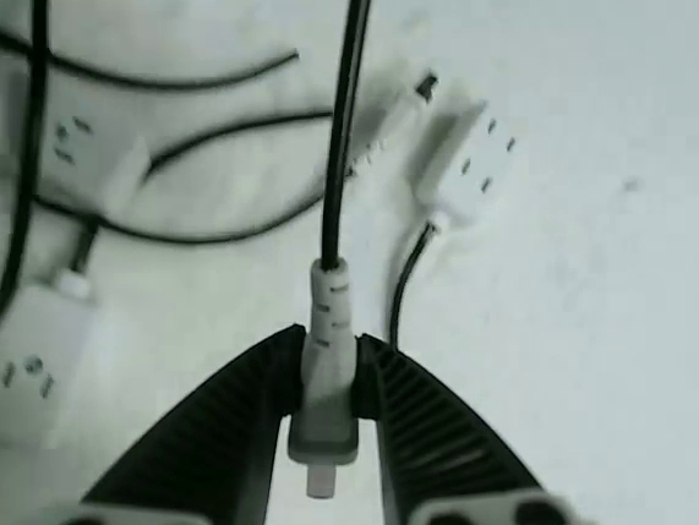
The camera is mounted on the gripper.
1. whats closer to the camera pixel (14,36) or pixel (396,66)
pixel (14,36)
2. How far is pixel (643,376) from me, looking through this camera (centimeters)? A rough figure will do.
28 cm
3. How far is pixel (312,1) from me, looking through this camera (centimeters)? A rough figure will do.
24 cm
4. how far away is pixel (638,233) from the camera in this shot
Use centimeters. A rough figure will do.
28 cm
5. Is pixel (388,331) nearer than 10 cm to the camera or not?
nope
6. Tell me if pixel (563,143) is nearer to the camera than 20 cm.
nope
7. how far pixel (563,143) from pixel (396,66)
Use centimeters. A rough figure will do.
9 cm
